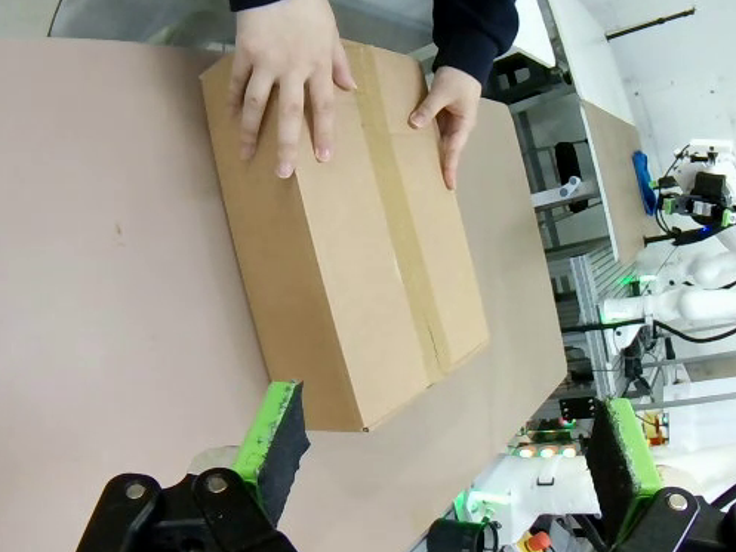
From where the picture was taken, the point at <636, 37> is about 2.772 meters away.
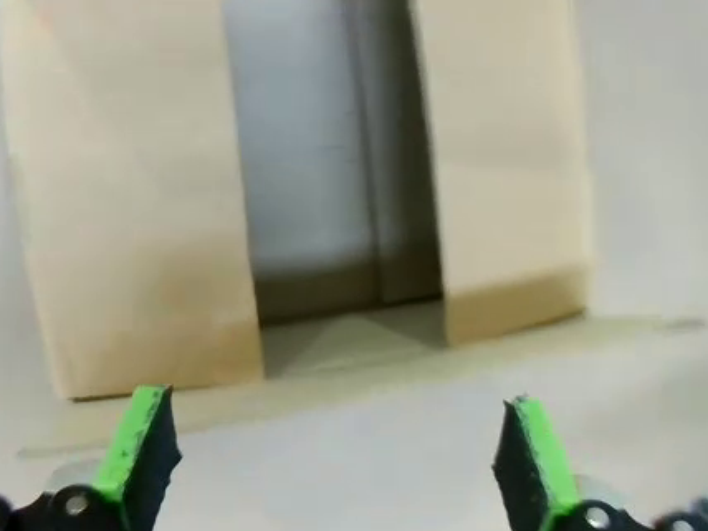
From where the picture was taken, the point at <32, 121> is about 0.280 meters away.
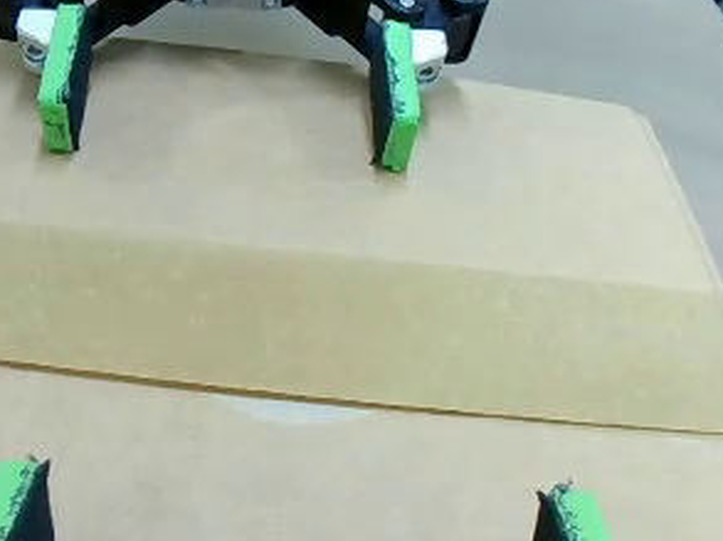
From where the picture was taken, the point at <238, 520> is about 0.158 meters away.
